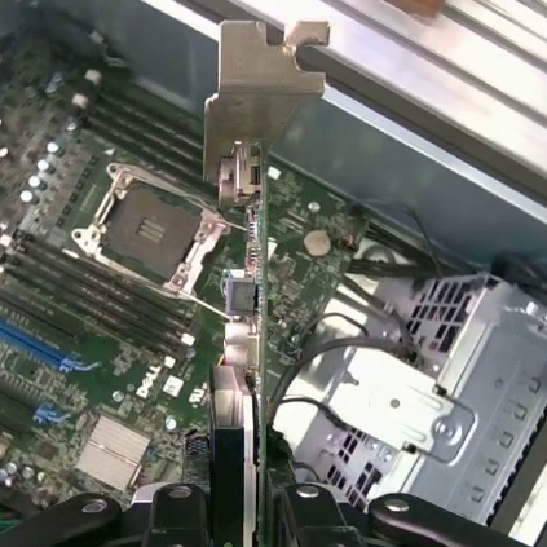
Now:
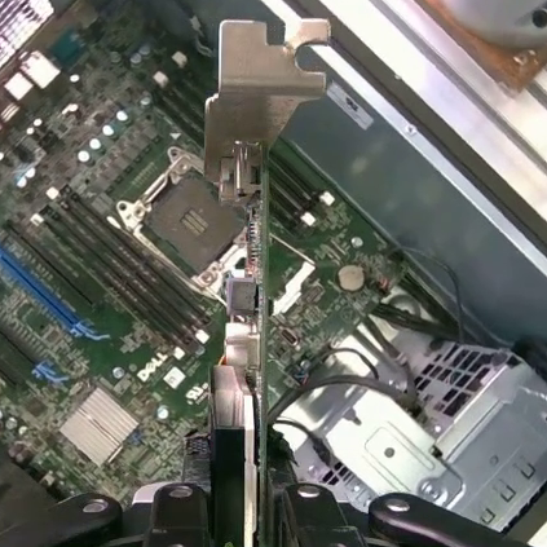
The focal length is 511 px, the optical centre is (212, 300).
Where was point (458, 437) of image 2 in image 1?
[458, 371]
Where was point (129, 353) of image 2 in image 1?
[123, 374]
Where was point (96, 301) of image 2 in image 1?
[77, 333]
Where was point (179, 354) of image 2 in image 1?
[170, 363]
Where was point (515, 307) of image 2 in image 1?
[479, 229]
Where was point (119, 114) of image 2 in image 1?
[50, 146]
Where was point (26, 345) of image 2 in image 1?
[22, 394]
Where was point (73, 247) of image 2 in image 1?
[40, 287]
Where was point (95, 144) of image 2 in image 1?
[34, 181]
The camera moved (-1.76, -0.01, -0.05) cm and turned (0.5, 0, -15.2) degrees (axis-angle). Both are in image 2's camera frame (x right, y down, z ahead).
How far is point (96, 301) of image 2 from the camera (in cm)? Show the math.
Match in image 1: (77, 333)
Lens distortion: small
Corrected for the turn = (77, 333) rotated by (-0.5, 0, 15.2) degrees = (72, 301)
Shift in x = 72 − 96 = -24 px
Pixels from centre = 72 − 212 = -140 px
Depth = (focal length × move right − pixels from centre × move ahead) / shift = (511 × (-1.76) − (-140) × (-0.05)) / (-24) = (-899.36 − 7) / (-24) = -906.36 / (-24) = 37.8 cm
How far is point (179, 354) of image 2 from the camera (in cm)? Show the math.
Match in image 1: (170, 363)
Lens distortion: small
Corrected for the turn = (170, 363) rotated by (-0.5, 0, 15.2) degrees = (154, 354)
Shift in x = 154 − 179 = -25 px
Pixels from centre = 154 − 212 = -58 px
Depth = (focal length × move right − pixels from centre × move ahead) / shift = (511 × (-1.76) − (-58) × (-0.05)) / (-25) = (-899.36 − 2.9) / (-25) = -902.26 / (-25) = 36.1 cm
